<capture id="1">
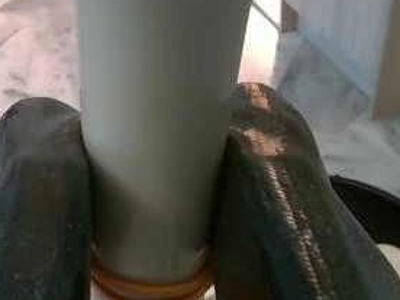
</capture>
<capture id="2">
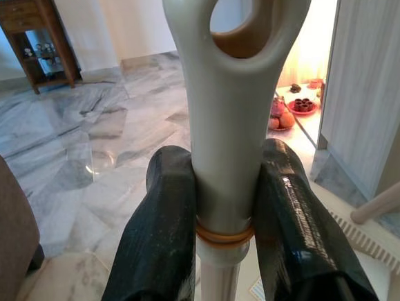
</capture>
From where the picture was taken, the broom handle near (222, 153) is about 73 mm away.
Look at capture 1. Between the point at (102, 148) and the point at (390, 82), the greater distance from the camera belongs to the point at (390, 82).
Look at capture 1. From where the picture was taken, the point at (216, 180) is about 84 mm away.
